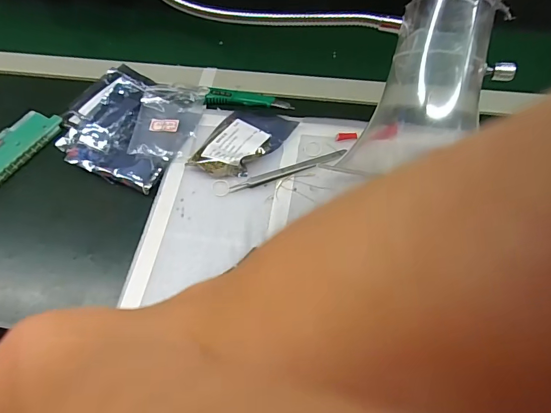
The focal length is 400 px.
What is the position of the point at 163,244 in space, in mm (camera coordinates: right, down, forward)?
(-120, 41, 431)

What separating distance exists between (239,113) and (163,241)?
196mm

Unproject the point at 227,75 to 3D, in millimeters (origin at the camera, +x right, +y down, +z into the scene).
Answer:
(-67, -184, 561)

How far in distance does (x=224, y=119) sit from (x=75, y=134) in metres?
0.187

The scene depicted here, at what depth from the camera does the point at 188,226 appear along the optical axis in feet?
1.449

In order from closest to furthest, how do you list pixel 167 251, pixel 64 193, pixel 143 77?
pixel 167 251, pixel 64 193, pixel 143 77

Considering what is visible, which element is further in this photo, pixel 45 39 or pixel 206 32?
pixel 45 39

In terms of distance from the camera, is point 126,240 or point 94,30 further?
point 94,30

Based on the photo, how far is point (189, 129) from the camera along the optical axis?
503 millimetres

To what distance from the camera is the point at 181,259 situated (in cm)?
42.2

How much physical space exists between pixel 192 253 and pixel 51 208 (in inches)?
7.36

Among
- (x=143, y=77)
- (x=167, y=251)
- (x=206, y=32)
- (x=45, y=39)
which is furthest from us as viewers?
(x=45, y=39)

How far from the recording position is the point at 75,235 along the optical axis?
0.452 m

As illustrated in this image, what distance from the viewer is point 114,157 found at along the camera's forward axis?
1.603ft

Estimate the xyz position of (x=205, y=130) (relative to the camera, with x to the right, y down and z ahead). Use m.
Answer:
(-0.088, -0.095, 0.503)

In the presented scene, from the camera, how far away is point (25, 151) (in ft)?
1.676

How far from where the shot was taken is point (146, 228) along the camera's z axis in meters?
0.444

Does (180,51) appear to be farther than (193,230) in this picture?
Yes

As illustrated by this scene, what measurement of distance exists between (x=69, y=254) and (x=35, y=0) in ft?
2.911

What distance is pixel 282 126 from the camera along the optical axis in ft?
1.649

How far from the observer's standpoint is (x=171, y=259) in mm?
423

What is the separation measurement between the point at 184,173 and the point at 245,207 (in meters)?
0.087

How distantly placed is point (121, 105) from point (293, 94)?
0.740ft
